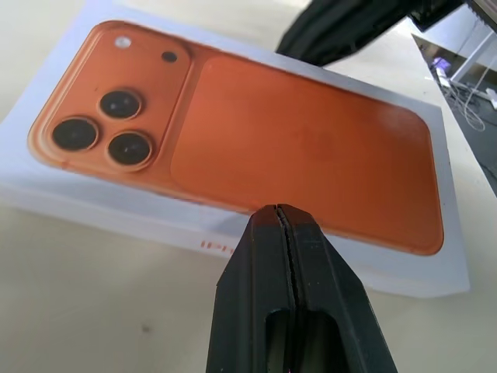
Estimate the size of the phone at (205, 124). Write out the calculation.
Actual size ≈ 15.3 cm
Edge pixels: (57, 86), (435, 183)
Size in pixels = √((435 − 57)² + (183 − 86)²) = 390 px
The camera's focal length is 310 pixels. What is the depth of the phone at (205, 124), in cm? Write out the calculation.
Depth = focal length × actual size ÷ size in pixels = 310 × 15.3 ÷ 390 = 12.2 cm
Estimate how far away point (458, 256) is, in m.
0.11
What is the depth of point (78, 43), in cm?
12.5
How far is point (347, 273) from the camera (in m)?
0.07
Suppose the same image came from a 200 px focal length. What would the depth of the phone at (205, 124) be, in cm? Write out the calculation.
Depth = focal length × actual size ÷ size in pixels = 200 × 15.3 ÷ 390 = 7.8 cm
